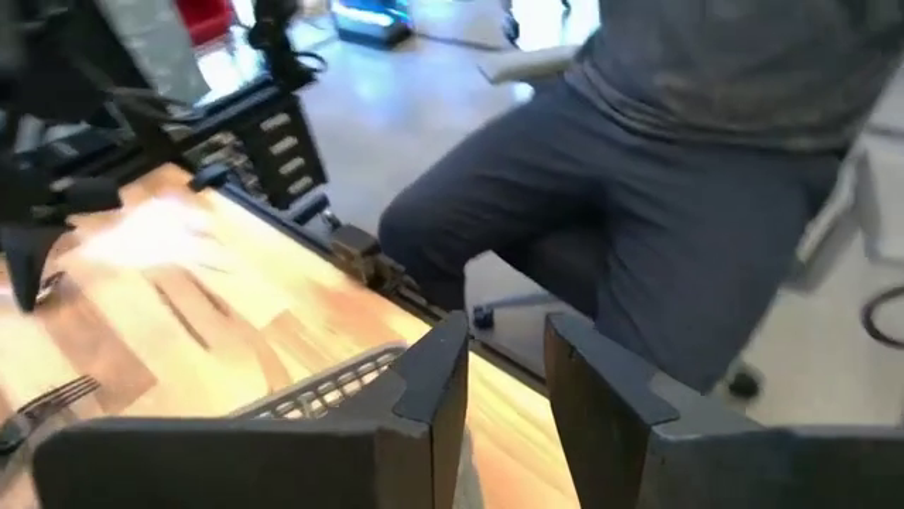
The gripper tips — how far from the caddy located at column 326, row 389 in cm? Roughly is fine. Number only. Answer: 18
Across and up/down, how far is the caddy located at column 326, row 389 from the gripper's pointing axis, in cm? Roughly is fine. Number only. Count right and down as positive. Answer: [-8, 10]
